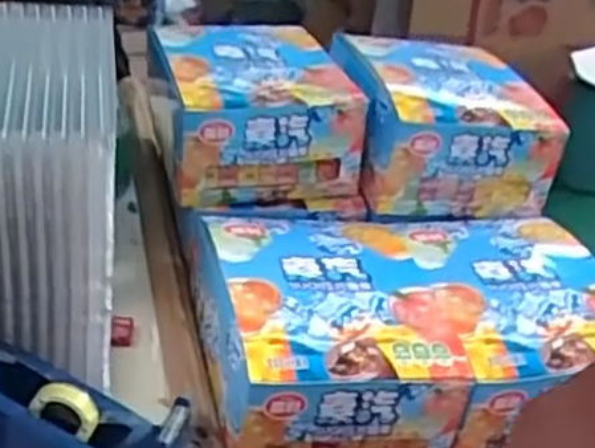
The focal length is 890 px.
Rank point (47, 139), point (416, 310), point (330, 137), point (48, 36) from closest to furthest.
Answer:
1. point (47, 139)
2. point (48, 36)
3. point (416, 310)
4. point (330, 137)

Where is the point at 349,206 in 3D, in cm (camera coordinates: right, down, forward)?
(4.3, -1.5, 75.7)

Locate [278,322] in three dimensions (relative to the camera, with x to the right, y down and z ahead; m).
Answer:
(-0.012, 0.064, 0.579)

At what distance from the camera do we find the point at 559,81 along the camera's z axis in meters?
2.27

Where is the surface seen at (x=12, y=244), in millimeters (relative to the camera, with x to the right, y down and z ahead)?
(-158, 11, 490)

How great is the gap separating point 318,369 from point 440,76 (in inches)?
12.70

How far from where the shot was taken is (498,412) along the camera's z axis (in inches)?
23.64

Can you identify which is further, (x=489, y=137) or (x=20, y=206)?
(x=489, y=137)

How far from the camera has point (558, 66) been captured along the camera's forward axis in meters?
2.26

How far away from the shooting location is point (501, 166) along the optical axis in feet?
2.44

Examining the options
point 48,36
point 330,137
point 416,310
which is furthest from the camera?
point 330,137

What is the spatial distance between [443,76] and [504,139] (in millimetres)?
86

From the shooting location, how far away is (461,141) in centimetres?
71.9

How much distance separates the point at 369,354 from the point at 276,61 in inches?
11.88

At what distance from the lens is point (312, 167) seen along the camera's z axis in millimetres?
730

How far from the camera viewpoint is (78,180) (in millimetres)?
472

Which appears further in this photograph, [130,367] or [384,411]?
[130,367]

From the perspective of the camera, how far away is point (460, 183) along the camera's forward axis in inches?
29.30

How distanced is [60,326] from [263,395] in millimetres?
130

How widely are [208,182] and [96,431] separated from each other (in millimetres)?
269

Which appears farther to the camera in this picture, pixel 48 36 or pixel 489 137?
pixel 489 137

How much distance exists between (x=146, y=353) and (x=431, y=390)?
8.29 inches

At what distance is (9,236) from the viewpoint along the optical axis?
48.6 centimetres
